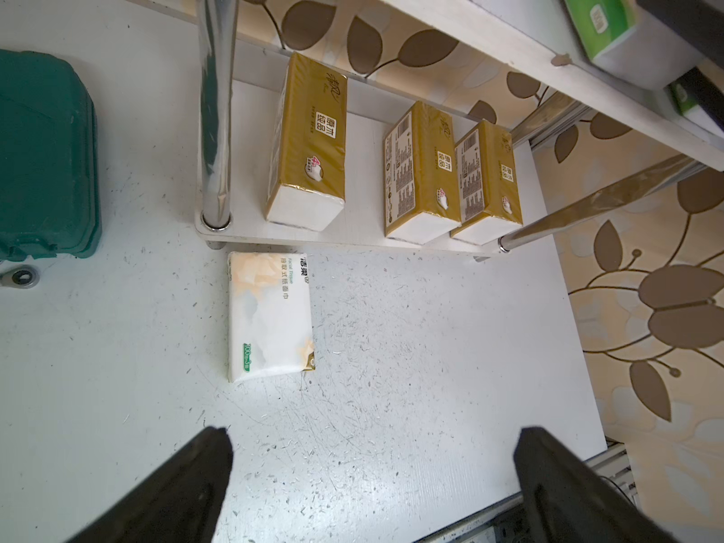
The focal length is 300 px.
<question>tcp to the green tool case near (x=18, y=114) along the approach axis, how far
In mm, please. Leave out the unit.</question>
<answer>248</answer>
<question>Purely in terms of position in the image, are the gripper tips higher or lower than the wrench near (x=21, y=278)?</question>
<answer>lower</answer>
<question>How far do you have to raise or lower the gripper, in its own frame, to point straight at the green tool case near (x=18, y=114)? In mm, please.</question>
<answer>82 up</answer>
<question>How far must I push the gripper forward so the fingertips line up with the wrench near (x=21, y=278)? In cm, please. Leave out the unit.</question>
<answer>19.8</answer>
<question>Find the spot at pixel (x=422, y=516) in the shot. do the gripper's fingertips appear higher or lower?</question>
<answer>higher</answer>
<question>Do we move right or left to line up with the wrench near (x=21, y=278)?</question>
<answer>left</answer>
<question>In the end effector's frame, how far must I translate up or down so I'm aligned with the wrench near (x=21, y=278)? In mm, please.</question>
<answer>51 down</answer>
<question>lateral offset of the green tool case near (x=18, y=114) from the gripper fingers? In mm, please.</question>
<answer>328 to the left</answer>
